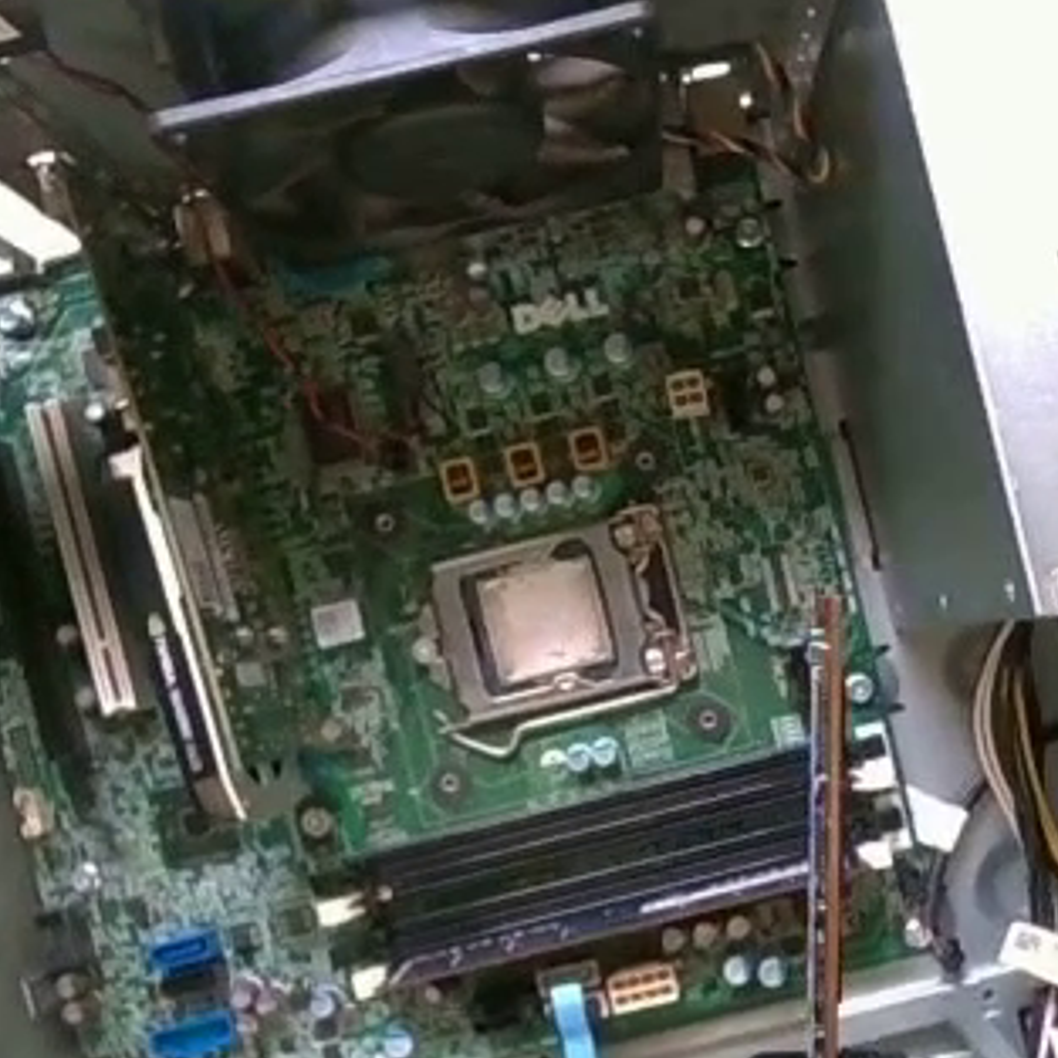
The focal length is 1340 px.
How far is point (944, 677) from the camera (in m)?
0.390
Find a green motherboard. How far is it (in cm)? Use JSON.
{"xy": [464, 474], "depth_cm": 37.0}
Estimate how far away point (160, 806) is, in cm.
37.4
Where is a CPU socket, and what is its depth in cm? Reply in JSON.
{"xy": [562, 620], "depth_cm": 37.2}
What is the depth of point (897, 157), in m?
0.254
